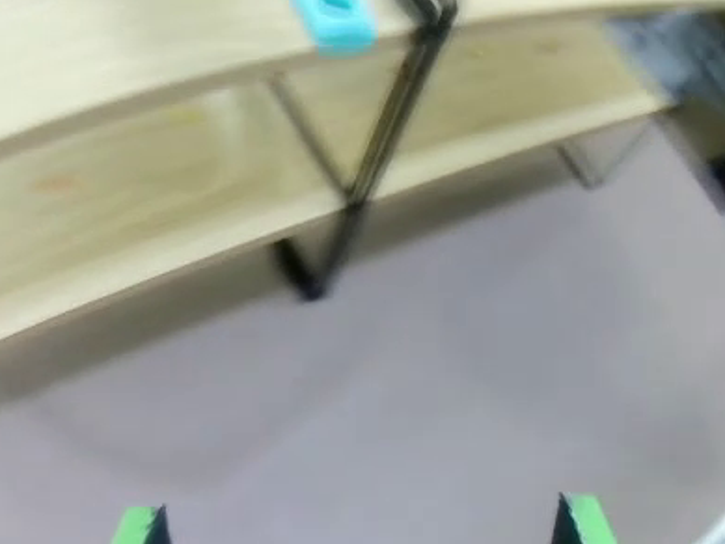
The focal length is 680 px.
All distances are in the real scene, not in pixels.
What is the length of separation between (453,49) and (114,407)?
458 mm

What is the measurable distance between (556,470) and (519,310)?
0.174m

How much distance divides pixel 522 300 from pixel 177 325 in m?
0.361

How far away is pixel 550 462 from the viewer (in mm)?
639

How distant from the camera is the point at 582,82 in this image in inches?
26.28

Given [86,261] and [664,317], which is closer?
[86,261]

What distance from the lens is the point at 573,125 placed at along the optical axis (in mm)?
630

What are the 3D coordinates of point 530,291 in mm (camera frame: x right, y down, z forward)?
(183, 20, 727)

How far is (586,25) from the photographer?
0.724 metres

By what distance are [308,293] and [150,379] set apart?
173mm

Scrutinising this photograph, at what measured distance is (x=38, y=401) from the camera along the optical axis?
536mm

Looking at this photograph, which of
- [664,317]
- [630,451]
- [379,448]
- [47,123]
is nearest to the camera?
[47,123]

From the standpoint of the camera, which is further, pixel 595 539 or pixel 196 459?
pixel 196 459

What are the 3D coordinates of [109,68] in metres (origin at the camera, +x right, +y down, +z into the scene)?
(-0.119, -0.099, 0.298)

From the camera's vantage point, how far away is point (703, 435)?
2.315 ft

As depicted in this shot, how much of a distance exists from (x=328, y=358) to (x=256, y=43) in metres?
0.359

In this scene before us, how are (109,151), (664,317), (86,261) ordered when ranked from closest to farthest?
(86,261) → (109,151) → (664,317)

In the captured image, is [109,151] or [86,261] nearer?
[86,261]

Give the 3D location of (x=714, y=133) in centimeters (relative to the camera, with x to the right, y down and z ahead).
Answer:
(128.9, -53.6, 223.8)

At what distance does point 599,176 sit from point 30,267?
68.3 centimetres

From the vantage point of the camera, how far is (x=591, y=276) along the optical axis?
2.497 feet

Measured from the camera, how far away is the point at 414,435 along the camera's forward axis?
2.017 feet

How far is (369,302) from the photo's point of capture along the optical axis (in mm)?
668
